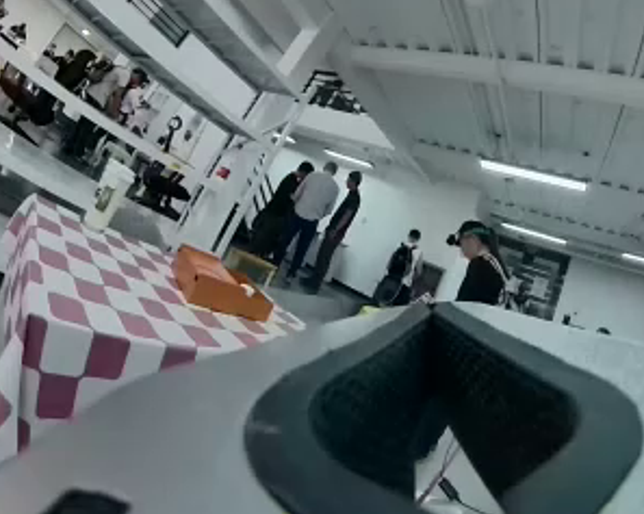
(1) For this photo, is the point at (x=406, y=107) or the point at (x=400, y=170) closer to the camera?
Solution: the point at (x=406, y=107)
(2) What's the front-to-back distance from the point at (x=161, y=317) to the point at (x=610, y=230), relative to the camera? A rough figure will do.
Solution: 3.6 m
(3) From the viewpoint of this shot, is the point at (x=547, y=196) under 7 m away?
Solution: yes
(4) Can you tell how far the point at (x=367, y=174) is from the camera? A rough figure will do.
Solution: 6.1 m
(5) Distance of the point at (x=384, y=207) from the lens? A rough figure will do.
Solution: 5.9 m
